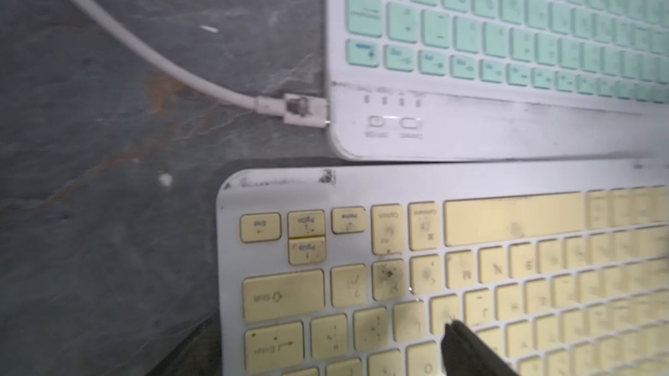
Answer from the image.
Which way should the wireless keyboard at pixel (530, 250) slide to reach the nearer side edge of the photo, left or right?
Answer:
right
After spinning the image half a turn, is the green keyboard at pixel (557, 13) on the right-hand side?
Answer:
no
